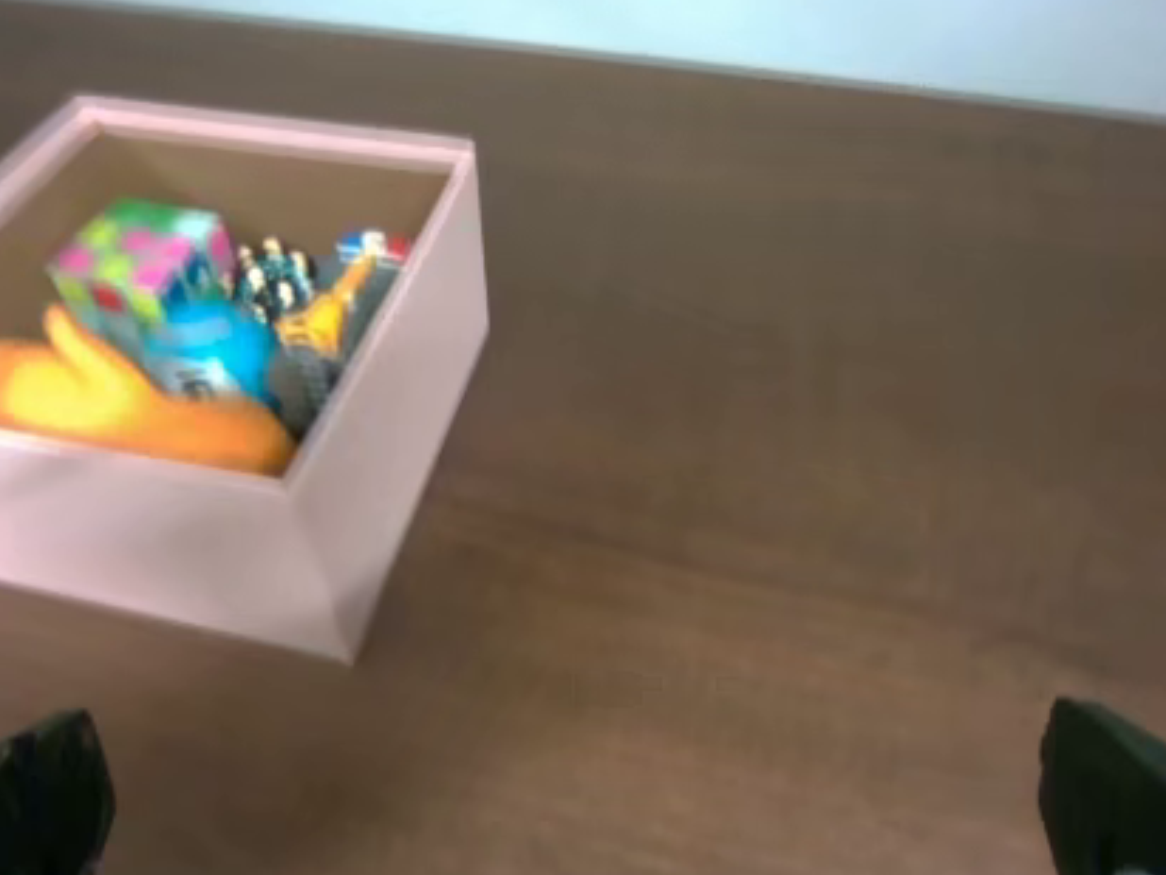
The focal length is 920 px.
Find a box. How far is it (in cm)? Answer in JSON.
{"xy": [239, 553], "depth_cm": 30.2}
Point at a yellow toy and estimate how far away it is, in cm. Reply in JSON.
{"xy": [58, 386], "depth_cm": 34.6}
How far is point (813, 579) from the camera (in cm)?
36.3
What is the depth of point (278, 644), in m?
0.347
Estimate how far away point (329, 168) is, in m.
0.404
